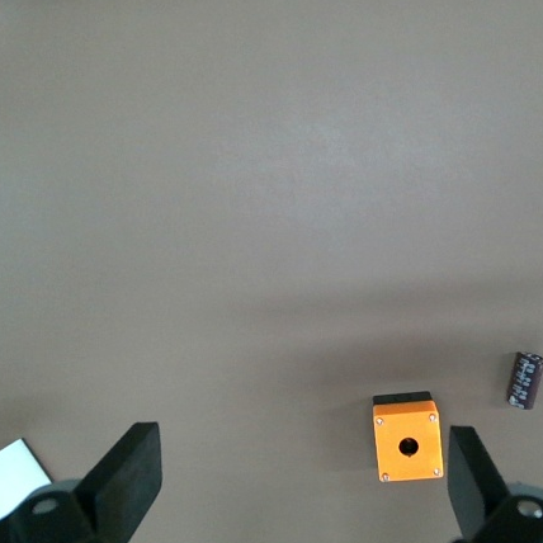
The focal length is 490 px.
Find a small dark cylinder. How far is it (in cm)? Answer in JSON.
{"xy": [527, 381], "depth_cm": 56.9}
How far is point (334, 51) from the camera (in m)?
0.566
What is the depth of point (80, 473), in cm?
63.3
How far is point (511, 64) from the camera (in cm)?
55.9
